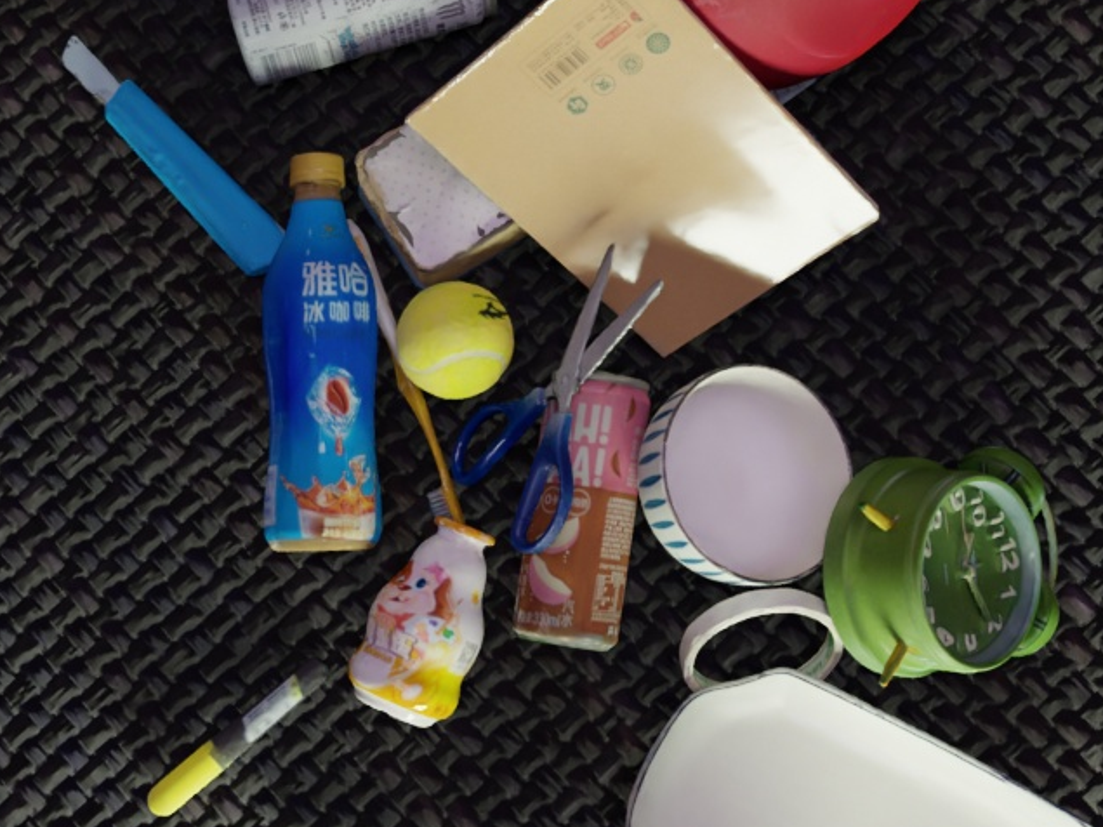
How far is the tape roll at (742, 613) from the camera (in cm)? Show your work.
Edge pixels: (678, 658), (842, 643)
Actual size across the view ≈ 8.7 cm
Apparent size = √((842 − 678)² + (658 − 643)²) = 165 px
Focal length ≈ 1590 px
Distance from the camera = focal length × actual size ÷ apparent size = 1590 × 8.7 ÷ 165 = 83.8 cm
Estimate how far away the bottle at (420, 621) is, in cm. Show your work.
Edge pixels: (467, 525), (388, 716)
Actual size across the view ≈ 11.2 cm
Apparent size = √((467 − 388)² + (716 − 525)²) = 207 px
Distance from the camera = focal length × actual size ÷ apparent size = 1590 × 11.2 ÷ 207 = 86.0 cm
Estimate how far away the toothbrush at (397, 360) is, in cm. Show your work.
Edge pixels: (349, 220), (461, 524)
Actual size across the view ≈ 18.3 cm
Apparent size = √((461 − 349)² + (524 − 220)²) = 324 px
Distance from the camera = focal length × actual size ÷ apparent size = 1590 × 18.3 ÷ 324 = 89.8 cm
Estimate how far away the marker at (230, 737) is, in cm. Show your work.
Edge pixels: (148, 810), (329, 666)
Actual size across the view ≈ 12.8 cm
Apparent size = √((329 − 148)² + (810 − 666)²) = 231 px
Distance from the camera = focal length × actual size ÷ apparent size = 1590 × 12.8 ÷ 231 = 88.1 cm
